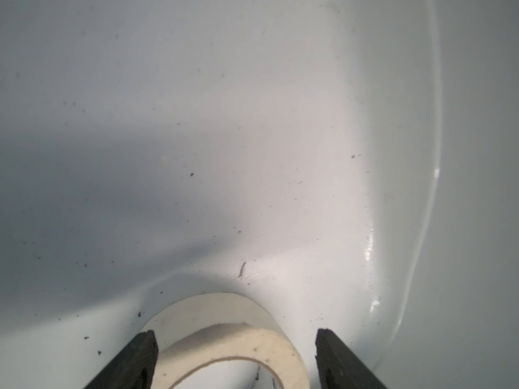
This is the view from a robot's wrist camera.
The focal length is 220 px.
Distance between end-effector fingertips and the masking tape roll at (214, 327)? Measure in cm. The masking tape roll at (214, 327) is located 2.0 cm from the end effector's fingertips.
